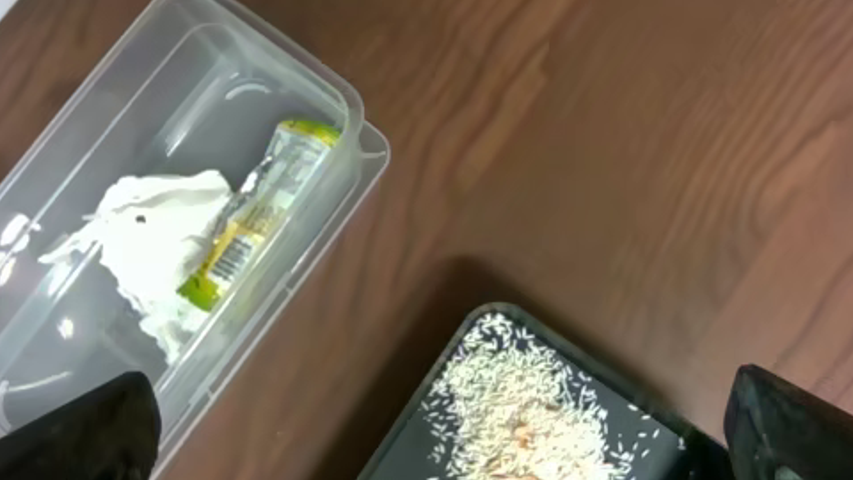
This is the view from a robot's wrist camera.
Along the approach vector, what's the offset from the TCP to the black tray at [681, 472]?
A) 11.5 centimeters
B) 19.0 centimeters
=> B
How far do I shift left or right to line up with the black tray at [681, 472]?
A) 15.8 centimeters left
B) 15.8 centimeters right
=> B
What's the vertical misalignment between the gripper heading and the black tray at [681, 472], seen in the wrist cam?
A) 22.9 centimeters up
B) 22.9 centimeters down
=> B
